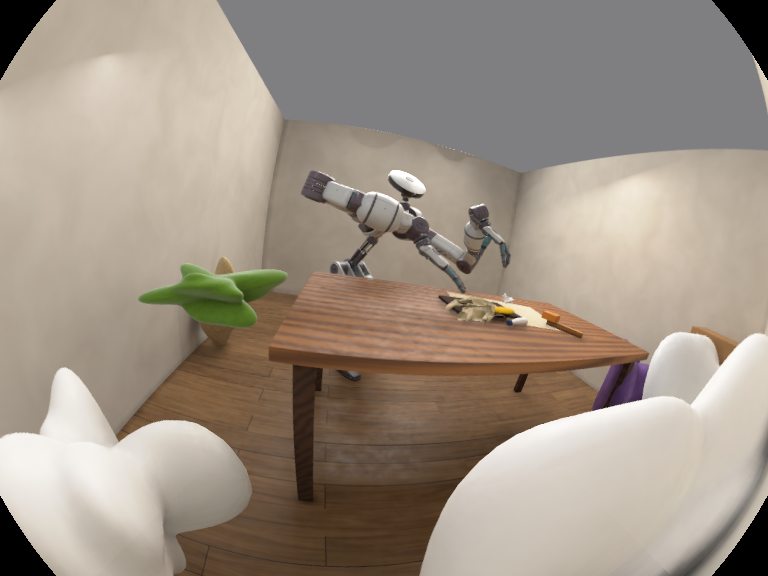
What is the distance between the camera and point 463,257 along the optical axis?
5.192 feet

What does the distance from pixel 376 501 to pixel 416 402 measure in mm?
809

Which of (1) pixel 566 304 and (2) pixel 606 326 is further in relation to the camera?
(1) pixel 566 304

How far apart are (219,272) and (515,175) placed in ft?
13.162

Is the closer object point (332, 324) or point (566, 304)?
point (332, 324)

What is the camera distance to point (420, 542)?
2.108ft

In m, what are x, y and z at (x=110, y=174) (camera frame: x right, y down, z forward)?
(-1.123, -0.466, 0.580)

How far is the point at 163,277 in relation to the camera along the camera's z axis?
1.149m

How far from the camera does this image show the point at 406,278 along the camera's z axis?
3585 mm

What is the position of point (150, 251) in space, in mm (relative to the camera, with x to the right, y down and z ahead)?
(-1234, -193, 994)

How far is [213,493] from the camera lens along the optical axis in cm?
36.0

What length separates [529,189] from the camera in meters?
3.243

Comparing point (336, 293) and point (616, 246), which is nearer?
point (336, 293)

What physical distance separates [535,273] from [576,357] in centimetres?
271.1

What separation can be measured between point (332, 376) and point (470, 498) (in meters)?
1.637

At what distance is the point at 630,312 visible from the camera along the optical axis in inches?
63.53

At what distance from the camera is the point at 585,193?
2.210 m

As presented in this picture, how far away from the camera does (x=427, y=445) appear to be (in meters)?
1.207

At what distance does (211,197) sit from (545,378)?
3237 millimetres

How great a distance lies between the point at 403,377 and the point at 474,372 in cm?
131.9

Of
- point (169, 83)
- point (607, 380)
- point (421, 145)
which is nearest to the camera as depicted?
point (169, 83)

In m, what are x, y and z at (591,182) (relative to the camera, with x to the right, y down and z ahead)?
(2.293, -1.166, 2.105)

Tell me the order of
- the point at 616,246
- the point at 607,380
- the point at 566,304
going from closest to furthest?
the point at 607,380, the point at 616,246, the point at 566,304
